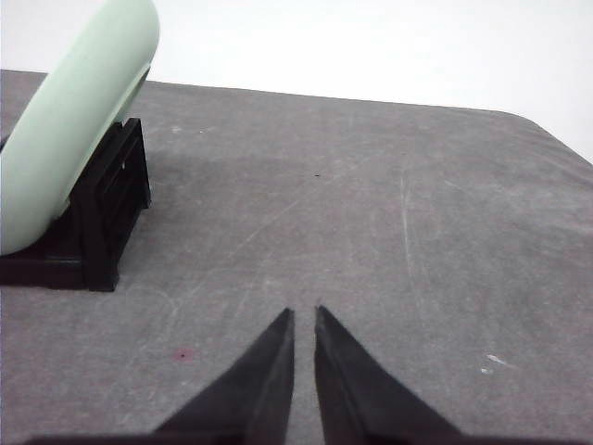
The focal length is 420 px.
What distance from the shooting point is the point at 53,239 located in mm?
276

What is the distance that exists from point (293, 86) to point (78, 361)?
563 mm

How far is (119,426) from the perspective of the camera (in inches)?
8.28

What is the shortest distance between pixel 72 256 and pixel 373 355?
0.669ft

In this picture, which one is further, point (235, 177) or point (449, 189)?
point (449, 189)

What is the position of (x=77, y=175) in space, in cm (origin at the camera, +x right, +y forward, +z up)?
(-12.5, 23.2, 2.5)

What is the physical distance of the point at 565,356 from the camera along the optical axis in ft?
0.92

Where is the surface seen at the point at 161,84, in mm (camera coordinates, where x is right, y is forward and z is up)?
(-227, 668, 217)

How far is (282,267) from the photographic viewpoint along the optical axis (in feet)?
1.07

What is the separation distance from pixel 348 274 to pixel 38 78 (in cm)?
59.1

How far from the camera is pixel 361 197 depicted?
0.43 meters

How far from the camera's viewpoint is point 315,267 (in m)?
0.33

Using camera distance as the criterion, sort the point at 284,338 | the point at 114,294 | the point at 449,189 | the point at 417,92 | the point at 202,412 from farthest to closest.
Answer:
the point at 417,92, the point at 449,189, the point at 114,294, the point at 284,338, the point at 202,412

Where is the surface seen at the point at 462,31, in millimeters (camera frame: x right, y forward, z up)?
(249, 663, 299)

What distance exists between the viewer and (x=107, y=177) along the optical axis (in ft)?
0.89

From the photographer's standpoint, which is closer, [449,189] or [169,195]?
[169,195]

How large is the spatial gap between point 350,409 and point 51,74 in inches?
7.77

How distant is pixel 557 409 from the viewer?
0.24 metres

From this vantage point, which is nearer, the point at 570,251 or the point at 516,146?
the point at 570,251

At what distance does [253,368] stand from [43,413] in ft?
0.61

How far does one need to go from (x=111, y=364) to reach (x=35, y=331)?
2.19 inches

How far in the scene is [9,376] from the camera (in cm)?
22.6

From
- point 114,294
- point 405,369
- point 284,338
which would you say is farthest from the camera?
point 114,294
